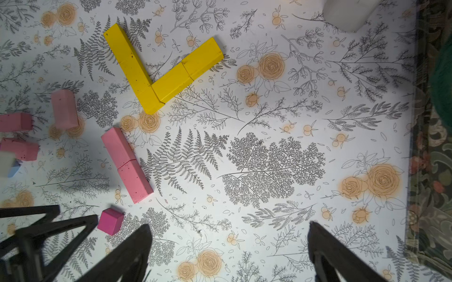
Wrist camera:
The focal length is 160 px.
If the robot picked up the matte pink brick at pixel (121, 154), which way would it have to carry it in the image to reach the pink block at pixel (63, 98), down or up?
Answer: up
As seen in the frame, on which horizontal side of the fingertips is the pink block at pixel (63, 98)?
Answer: left
Tell me: left or right, which way does the matte pink brick at pixel (121, 154) have to move in this photo to be in line with the gripper?
Answer: right
